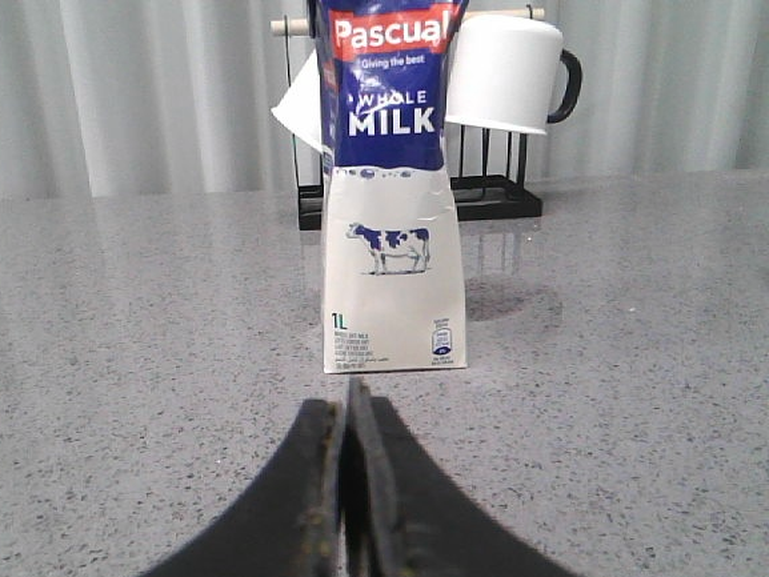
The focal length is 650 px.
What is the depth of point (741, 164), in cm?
78.2
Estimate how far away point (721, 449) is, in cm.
26.9
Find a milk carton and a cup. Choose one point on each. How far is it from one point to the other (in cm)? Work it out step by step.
Milk carton: at (393, 276), depth ≈ 31.1 cm
Cup: at (507, 56), depth ≈ 53.4 cm
Difference in the image plane ≈ 21.3 cm
Depth difference = 53.4 − 31.1 = 22.3 cm
Straight-line distance = √(difference in the image plane² + depth difference²) = √(21.3² + 22.3²) = 30.8 cm
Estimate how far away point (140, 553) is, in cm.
22.7
